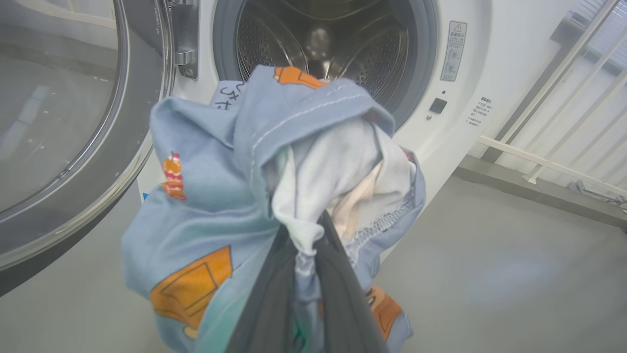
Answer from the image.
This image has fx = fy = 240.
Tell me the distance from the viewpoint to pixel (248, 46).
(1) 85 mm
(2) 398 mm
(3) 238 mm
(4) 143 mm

(2)

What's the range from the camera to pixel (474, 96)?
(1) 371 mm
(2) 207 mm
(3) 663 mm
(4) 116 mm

(1)

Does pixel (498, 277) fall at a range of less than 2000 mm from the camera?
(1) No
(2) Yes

(2)

